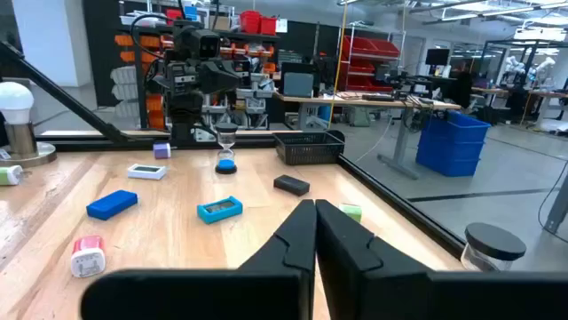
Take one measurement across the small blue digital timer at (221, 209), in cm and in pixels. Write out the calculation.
Physical span ≈ 6.6 cm
Edge pixels: (199, 216), (242, 204)
Span in the image = √((242 − 199)² + (216 − 204)²) = 45 px
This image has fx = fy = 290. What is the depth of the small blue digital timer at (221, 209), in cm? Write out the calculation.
Depth = focal length × physical span ÷ span in the image = 290 × 6.6 ÷ 45 = 42.5 cm
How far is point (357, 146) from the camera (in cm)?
365.5
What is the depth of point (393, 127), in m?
4.66
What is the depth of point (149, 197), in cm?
48.1
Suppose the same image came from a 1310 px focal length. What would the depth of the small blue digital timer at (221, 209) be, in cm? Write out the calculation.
Depth = focal length × physical span ÷ span in the image = 1310 × 6.6 ÷ 45 = 192.1 cm
